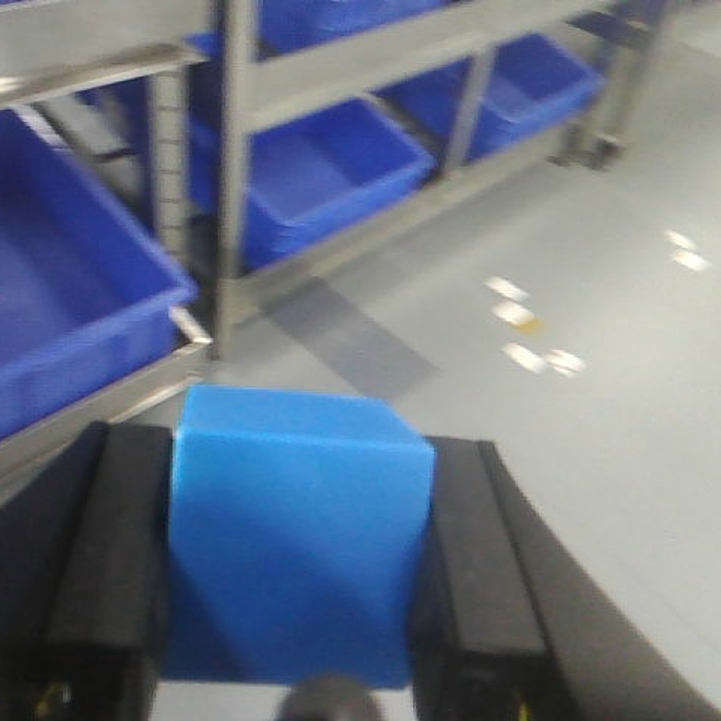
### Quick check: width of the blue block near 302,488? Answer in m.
0.034 meters

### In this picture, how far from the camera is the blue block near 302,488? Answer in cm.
9.9 centimeters

